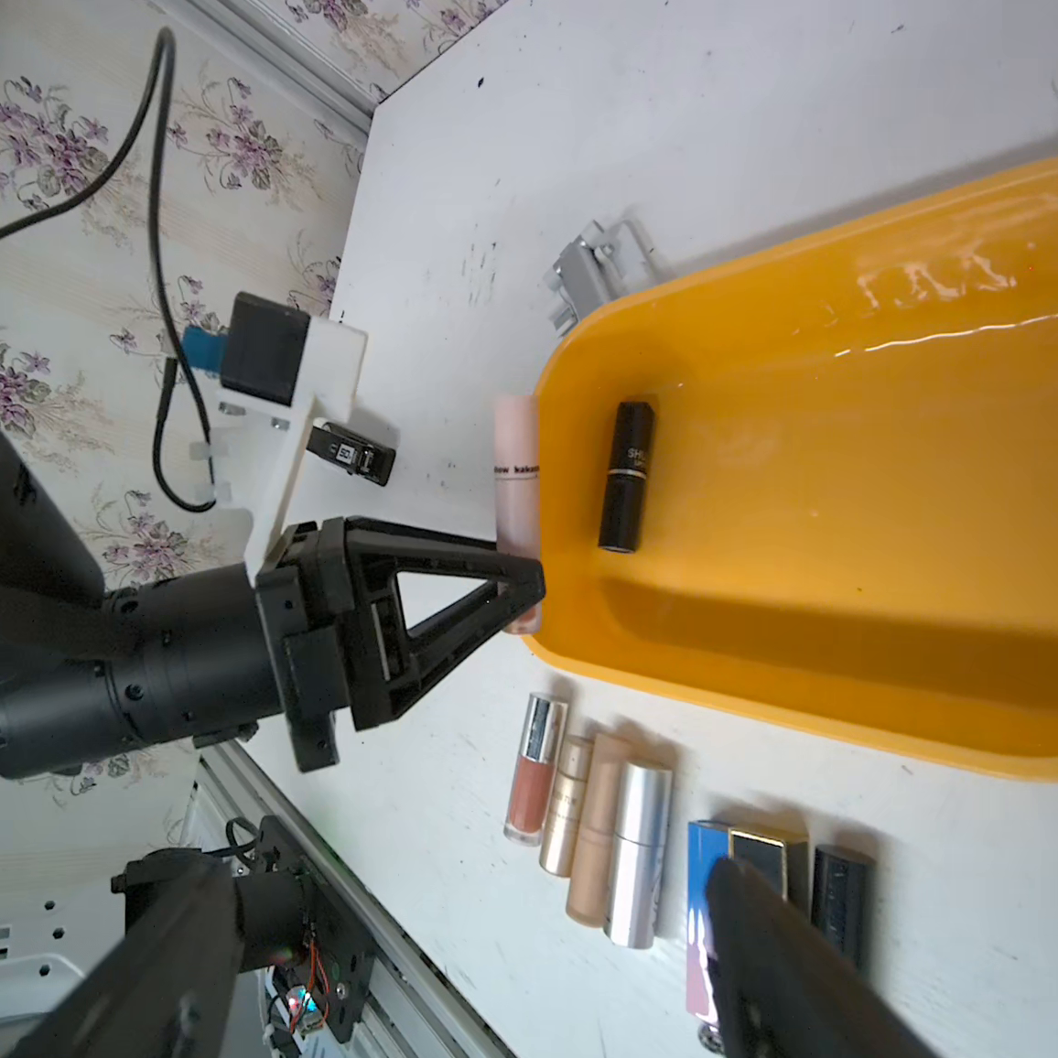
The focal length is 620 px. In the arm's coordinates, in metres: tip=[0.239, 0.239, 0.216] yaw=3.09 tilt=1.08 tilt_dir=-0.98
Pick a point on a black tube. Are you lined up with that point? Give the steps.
Black tube: at (842, 894)
Going straight down, the gripper lands at: (893, 822)
Gap right in the picture ~ -0.015 m
Gap up in the picture ~ -0.022 m
Picture right, in the arm's axes = (cos(yaw), sin(yaw)) = (cos(3.09), sin(3.09)) = (-0.999, 0.052)
Picture up, in the arm's axes = (-sin(yaw), cos(yaw)) = (-0.052, -0.999)
Move = gap right * picture right + gap up * picture up = -0.015 * (-0.999, 0.052) + (-0.022) * (-0.052, -0.999) = (0.016, 0.021) m
Goal = tip + move = (0.239, 0.239) + (0.016, 0.021) = (0.255, 0.260) m
Distance to move = sqrt(0.016**2 + 0.021**2) = 0.026 m
Lined up (within 0.02 m)? 0.026 >= 0.02, so no
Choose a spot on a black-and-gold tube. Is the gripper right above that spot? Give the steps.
Black-and-gold tube: at (765, 846)
Going straight down, the gripper lands at: (893, 822)
Gap right in the picture ~ -0.039 m
Gap up in the picture ~ -0.009 m
Picture right, in the arm's axes = (cos(yaw), sin(yaw)) = (cos(3.09), sin(3.09)) = (-0.999, 0.052)
Picture up, in the arm's axes = (-sin(yaw), cos(yaw)) = (-0.052, -0.999)
Move = gap right * picture right + gap up * picture up = -0.039 * (-0.999, 0.052) + (-0.009) * (-0.052, -0.999) = (0.039, 0.007) m
Goal = tip + move = (0.239, 0.239) + (0.039, 0.007) = (0.278, 0.246) m
Distance to move = sqrt(0.039**2 + 0.007**2) = 0.040 m
Lined up (within 0.02 m)? 0.040 >= 0.02, so no
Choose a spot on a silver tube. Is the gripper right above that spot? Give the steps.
Silver tube: at (637, 855)
Going straight down, the gripper lands at: (893, 822)
Gap right in the picture ~ -0.099 m
Gap up in the picture ~ -0.018 m
Picture right, in the arm's axes = (cos(yaw), sin(yaw)) = (cos(3.09), sin(3.09)) = (-0.999, 0.052)
Picture up, in the arm's axes = (-sin(yaw), cos(yaw)) = (-0.052, -0.999)
Move = gap right * picture right + gap up * picture up = -0.099 * (-0.999, 0.052) + (-0.018) * (-0.052, -0.999) = (0.100, 0.013) m
Goal = tip + move = (0.239, 0.239) + (0.100, 0.013) = (0.339, 0.252) m
Distance to move = sqrt(0.100**2 + 0.013**2) = 0.101 m
Lined up (within 0.02 m)? 0.101 >= 0.02, so no
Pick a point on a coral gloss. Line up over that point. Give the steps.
Coral gloss: at (534, 769)
Going straight down, the gripper lands at: (893, 822)
Gap right in the picture ~ -0.161 m
Gap up in the picture ~ 0.017 m
Picture right, in the arm's axes = (cos(yaw), sin(yaw)) = (cos(3.09), sin(3.09)) = (-0.999, 0.052)
Picture up, in the arm's axes = (-sin(yaw), cos(yaw)) = (-0.052, -0.999)
Move = gap right * picture right + gap up * picture up = -0.161 * (-0.999, 0.052) + 0.017 * (-0.052, -0.999) = (0.160, -0.025) m
Goal = tip + move = (0.239, 0.239) + (0.160, -0.025) = (0.399, 0.214) m
Distance to move = sqrt(0.160**2 + (-0.025)**2) = 0.162 m
Lined up to begin with (within 0.02 m)? 0.162 >= 0.02, so no
